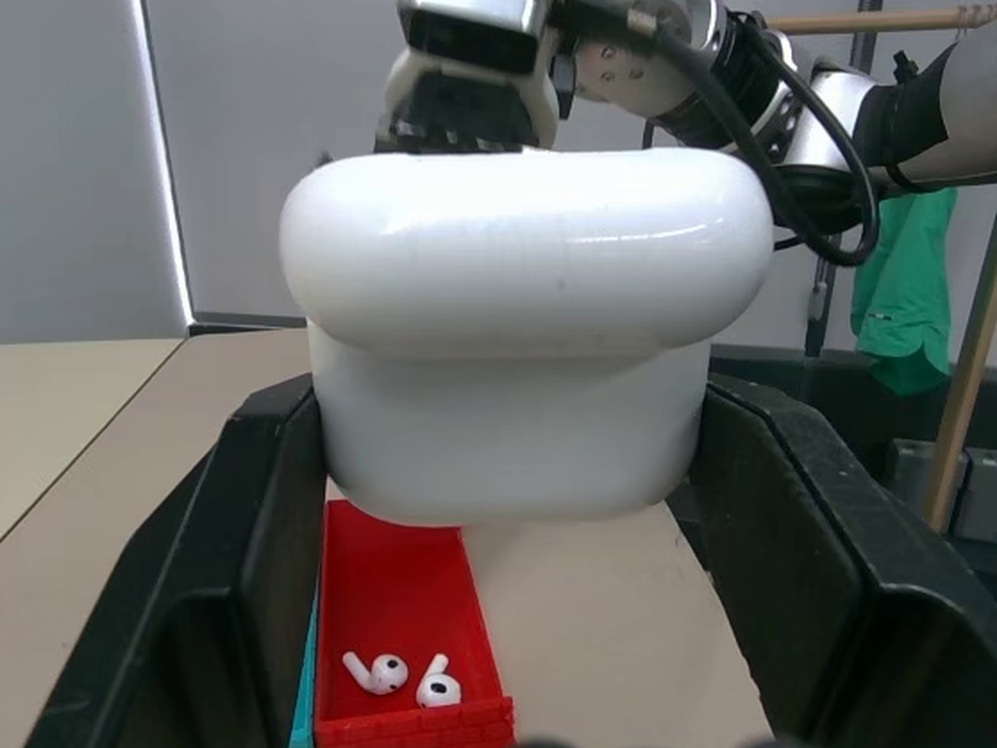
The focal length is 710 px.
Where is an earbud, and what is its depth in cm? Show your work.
Position in the image: (386, 677)
Opposite edges: (348, 672), (405, 675)
Span in pixels = √((405 - 348)² + (675 - 672)²) = 57 px
Real span ≈ 2.3 cm
Distance = focal length · real span / span in pixels = 710 · 2.3 / 57 = 28.6 cm
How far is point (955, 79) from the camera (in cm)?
29.3
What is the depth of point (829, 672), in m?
0.06
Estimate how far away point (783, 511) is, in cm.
6.9
